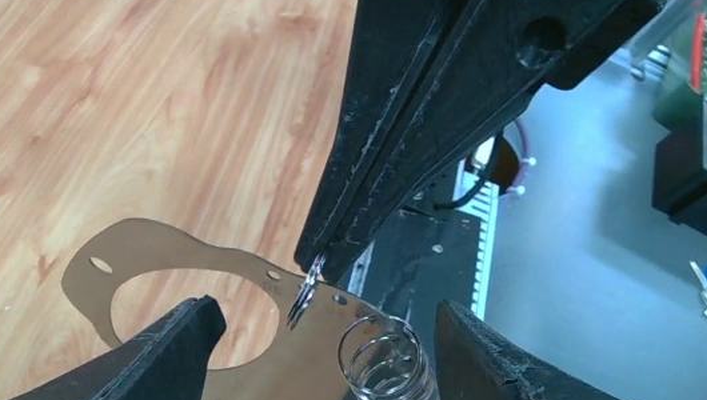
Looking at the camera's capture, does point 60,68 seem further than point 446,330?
Yes

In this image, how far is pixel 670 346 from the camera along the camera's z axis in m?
0.547

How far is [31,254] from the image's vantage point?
39.4 cm

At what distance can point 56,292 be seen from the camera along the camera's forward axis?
385 millimetres

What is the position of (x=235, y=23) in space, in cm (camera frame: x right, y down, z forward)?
(-11.8, -17.5, 58.1)

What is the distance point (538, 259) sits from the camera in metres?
0.548

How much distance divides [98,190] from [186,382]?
36.1 cm

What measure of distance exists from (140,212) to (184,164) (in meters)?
0.058

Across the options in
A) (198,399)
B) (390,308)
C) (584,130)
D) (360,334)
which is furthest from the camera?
(584,130)

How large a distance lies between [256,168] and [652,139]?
0.491 metres

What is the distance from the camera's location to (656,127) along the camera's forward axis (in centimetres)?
72.6

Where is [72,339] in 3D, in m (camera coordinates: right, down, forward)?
(-0.190, 0.094, 0.374)

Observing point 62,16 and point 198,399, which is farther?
point 62,16

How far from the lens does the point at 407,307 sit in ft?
1.544

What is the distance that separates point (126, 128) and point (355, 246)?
392 millimetres

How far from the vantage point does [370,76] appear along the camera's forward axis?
0.386 ft

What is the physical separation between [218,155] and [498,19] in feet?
1.353

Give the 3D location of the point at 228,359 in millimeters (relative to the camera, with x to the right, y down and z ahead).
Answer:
(-90, 114, 402)

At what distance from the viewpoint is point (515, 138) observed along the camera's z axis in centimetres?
62.4

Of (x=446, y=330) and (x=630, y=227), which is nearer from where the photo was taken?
(x=446, y=330)

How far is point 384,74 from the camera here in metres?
0.116

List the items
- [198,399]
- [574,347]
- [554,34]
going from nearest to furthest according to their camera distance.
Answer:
[554,34] → [198,399] → [574,347]

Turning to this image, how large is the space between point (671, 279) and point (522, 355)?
1.861 feet
